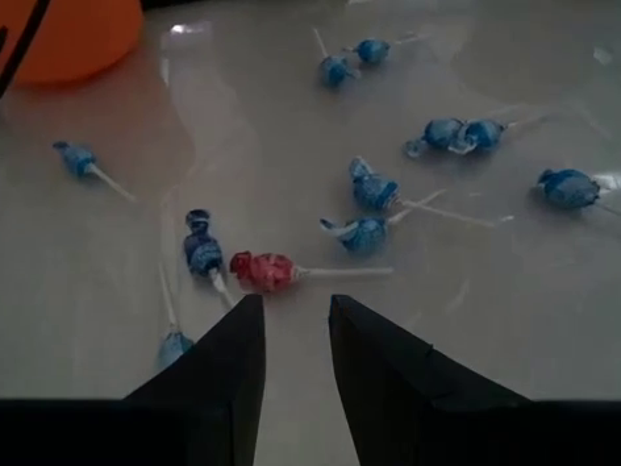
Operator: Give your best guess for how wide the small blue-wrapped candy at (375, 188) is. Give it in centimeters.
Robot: 2.0 centimeters.
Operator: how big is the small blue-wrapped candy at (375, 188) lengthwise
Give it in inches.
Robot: 1.2 inches.
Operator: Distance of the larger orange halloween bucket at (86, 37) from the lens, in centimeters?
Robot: 34.2 centimeters.
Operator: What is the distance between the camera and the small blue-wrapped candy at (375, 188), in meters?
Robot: 0.243 meters.
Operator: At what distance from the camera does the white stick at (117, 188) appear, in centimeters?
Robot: 27.5 centimeters.
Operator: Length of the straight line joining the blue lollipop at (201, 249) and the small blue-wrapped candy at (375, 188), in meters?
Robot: 0.103 meters.
